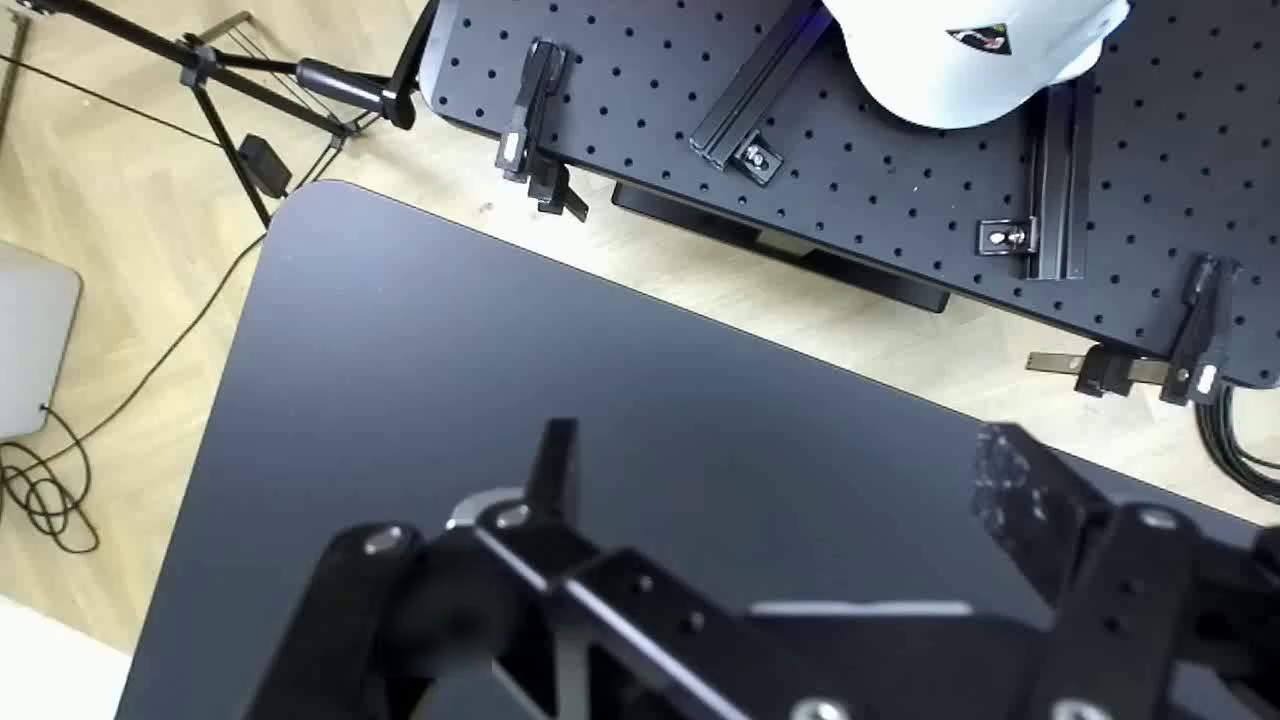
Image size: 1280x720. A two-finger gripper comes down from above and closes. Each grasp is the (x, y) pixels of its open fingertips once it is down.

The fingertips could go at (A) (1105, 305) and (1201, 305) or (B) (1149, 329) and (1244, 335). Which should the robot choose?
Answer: B

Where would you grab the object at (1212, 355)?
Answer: [[1159, 330], [1233, 337]]

